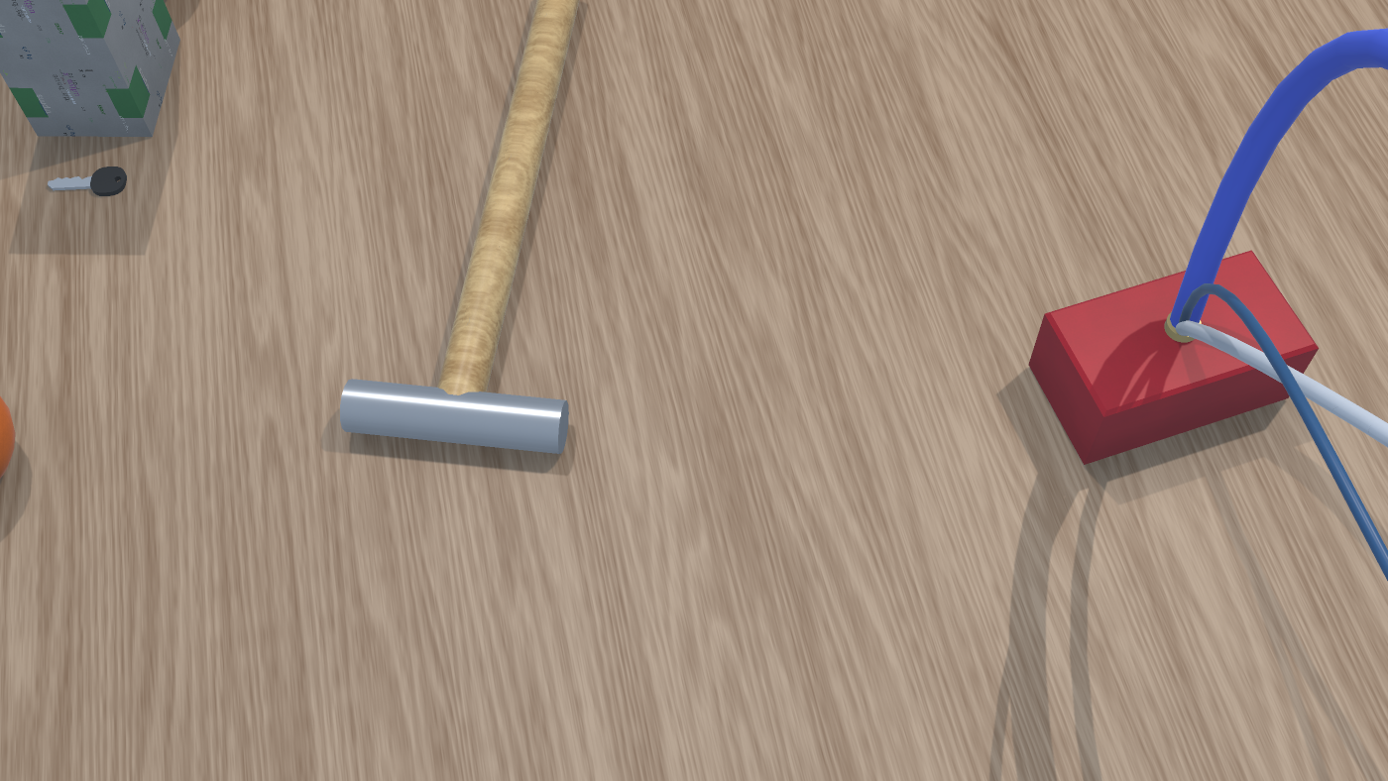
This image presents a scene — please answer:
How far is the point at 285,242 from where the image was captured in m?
0.821

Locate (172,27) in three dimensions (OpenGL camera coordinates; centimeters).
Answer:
(-31.2, 21.7, -89.0)

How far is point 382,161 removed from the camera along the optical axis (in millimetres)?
850

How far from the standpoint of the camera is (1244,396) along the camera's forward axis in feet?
2.401

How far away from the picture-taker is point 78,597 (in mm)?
711

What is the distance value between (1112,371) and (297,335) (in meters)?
0.417

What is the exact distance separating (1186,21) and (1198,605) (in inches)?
15.10

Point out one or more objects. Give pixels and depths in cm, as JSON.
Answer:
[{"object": "hammer", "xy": [487, 286], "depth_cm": 77.1}]

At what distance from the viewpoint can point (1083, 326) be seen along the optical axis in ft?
2.362

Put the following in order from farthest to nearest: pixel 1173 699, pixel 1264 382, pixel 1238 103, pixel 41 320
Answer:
1. pixel 1238 103
2. pixel 41 320
3. pixel 1264 382
4. pixel 1173 699

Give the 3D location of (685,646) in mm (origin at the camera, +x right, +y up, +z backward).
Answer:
(-4, -119, -691)

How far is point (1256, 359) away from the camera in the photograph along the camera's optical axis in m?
0.593

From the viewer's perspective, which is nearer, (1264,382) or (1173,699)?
(1173,699)

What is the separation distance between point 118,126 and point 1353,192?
27.50 inches

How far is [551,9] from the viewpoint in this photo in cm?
87.6

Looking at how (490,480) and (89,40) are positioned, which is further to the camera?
(89,40)

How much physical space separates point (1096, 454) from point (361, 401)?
36.2 cm

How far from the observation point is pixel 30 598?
71.1 centimetres
